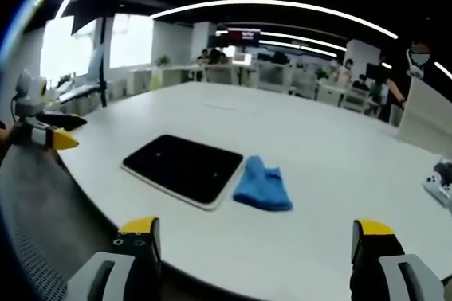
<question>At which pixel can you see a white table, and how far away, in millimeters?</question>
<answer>x=327, y=181, 318 millimetres</answer>
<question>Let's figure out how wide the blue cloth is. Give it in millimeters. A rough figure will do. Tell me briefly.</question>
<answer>82 millimetres wide.</answer>
